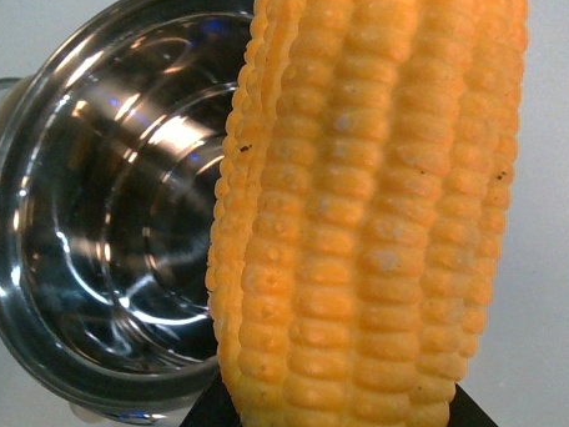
Query: If I'm looking through this camera, how far away is the corn at 371,241? Roughly is fine.
Result: 7 cm
Query: Tell me the distance from the camera to the surface at 161,216. Roughly is fine.
Result: 37 cm
Query: Is the surface at 542,397 set back farther from the camera than the surface at 170,270?
Result: No
Query: The surface at 348,405 is how far from the camera? Roughly is fine.
Result: 7 cm
Query: What distance is the surface at 298,0 from the camera at? Roughly is fine.
Result: 7 cm
